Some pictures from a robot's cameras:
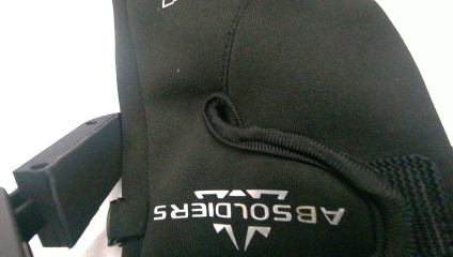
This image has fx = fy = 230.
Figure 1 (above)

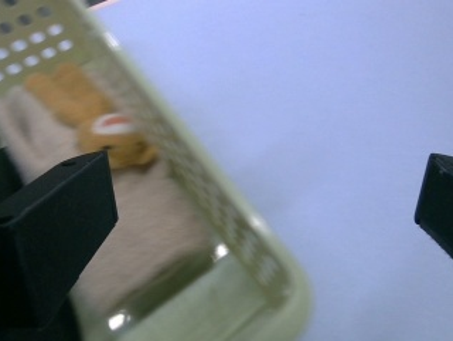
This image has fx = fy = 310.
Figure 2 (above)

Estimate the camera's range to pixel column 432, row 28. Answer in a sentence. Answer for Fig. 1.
The range from the camera to pixel column 432, row 28 is 4.7 inches.
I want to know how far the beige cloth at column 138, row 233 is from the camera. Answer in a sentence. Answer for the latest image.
From the look of it, the beige cloth at column 138, row 233 is 7.8 inches from the camera.
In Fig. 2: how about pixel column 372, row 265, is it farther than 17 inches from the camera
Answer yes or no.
No.
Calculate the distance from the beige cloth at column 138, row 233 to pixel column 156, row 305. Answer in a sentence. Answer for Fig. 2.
Pixel column 156, row 305 lies at a distance from the beige cloth at column 138, row 233 of about 1.8 inches.
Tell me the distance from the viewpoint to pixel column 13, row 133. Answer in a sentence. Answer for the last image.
From the lens, pixel column 13, row 133 is about 8.8 inches away.
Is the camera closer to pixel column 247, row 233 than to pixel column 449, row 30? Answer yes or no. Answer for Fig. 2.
Yes.
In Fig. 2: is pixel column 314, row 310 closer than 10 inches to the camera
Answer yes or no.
Yes.
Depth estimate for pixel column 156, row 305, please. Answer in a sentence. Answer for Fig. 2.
Looking through the camera, pixel column 156, row 305 is about 7.5 inches away.
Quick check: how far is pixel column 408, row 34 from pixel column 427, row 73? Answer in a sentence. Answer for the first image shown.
Pixel column 408, row 34 and pixel column 427, row 73 sit about 0.9 inches from each other.
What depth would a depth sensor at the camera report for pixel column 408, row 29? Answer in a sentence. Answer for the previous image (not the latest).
Relative to the camera, pixel column 408, row 29 sits at a depth of 4.7 inches.
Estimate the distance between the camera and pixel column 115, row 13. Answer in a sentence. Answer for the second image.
The z-distance from the camera to pixel column 115, row 13 is 12.8 inches.
